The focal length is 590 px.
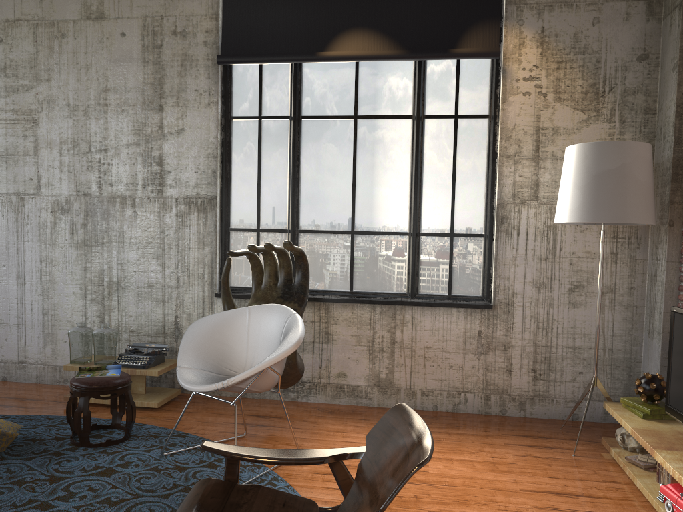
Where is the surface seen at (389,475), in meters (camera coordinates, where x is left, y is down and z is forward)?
(-0.18, 0.78, 2.29)

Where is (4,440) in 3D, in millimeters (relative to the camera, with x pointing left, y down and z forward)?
(2298, 1127, 4029)

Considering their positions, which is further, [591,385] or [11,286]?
[11,286]

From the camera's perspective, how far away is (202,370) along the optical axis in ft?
13.2

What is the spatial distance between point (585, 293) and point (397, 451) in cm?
325

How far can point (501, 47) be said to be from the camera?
199 inches

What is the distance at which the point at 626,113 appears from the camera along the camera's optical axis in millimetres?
4871

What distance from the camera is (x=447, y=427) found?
482cm

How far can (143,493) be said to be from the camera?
3.46m

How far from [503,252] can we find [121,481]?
344cm

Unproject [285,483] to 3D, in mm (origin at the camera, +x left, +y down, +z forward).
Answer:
(343, 1287, 3645)

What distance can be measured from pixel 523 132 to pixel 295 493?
3436mm

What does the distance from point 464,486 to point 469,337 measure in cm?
172

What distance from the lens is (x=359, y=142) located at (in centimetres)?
533

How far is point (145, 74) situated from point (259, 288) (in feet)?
7.62

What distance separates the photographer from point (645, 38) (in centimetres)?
482

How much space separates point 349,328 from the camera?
5345 mm

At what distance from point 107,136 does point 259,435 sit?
3.18 meters

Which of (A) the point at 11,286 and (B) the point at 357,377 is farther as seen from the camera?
(A) the point at 11,286

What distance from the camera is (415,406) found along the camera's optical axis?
5.30m

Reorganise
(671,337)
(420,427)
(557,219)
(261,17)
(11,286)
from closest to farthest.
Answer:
1. (420,427)
2. (671,337)
3. (557,219)
4. (261,17)
5. (11,286)

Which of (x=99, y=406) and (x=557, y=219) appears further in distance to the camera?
(x=99, y=406)

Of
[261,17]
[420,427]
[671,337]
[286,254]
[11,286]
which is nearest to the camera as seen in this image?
[420,427]
